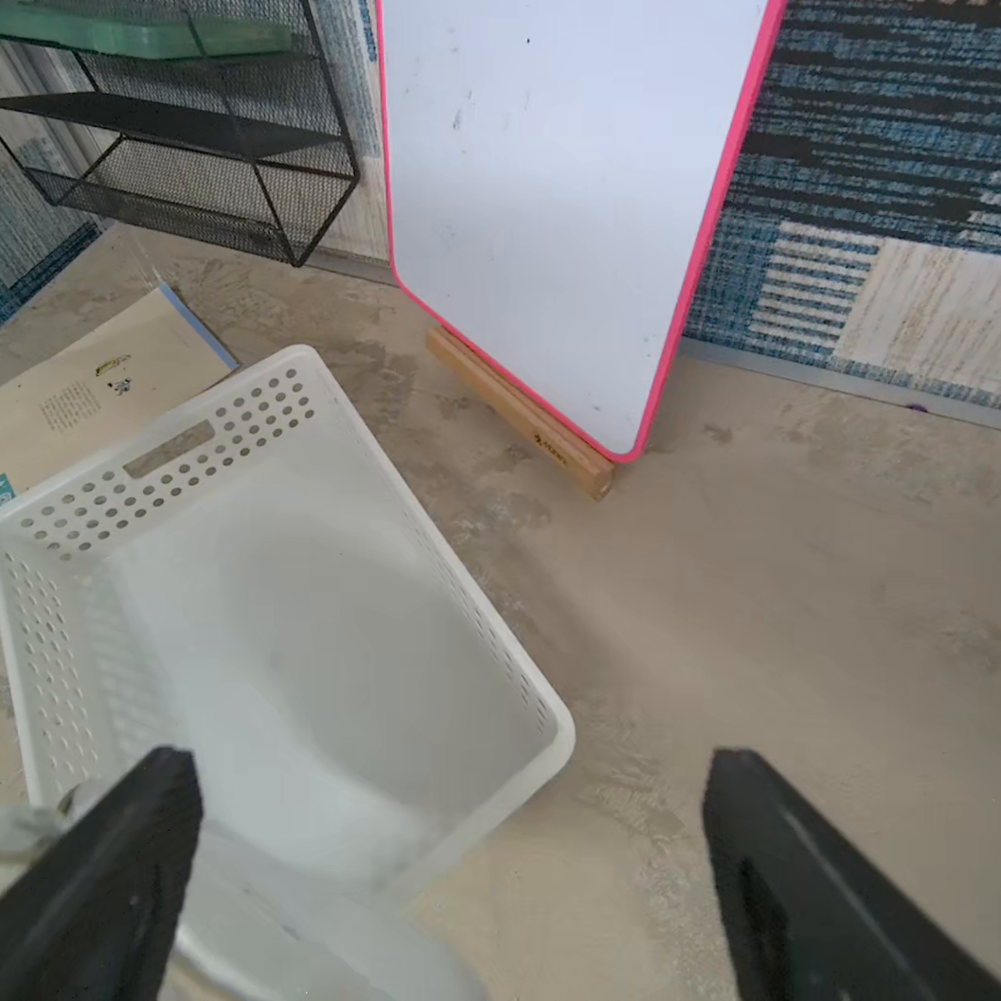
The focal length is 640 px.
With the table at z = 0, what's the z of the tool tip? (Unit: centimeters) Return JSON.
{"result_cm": 32.3}
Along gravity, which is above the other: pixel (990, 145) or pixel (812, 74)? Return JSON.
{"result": "pixel (812, 74)"}
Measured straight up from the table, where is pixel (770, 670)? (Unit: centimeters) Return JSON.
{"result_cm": 0.0}
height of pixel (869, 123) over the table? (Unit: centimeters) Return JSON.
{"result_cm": 18.2}
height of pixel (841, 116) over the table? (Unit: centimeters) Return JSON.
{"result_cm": 18.4}
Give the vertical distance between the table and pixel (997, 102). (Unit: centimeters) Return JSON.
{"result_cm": 20.0}
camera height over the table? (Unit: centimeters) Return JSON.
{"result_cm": 42.9}
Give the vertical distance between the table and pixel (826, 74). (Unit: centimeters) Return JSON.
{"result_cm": 20.8}
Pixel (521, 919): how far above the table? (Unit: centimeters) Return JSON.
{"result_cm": 0.0}
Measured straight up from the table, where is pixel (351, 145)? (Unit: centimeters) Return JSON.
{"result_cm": 12.1}
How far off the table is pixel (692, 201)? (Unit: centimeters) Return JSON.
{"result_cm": 23.1}
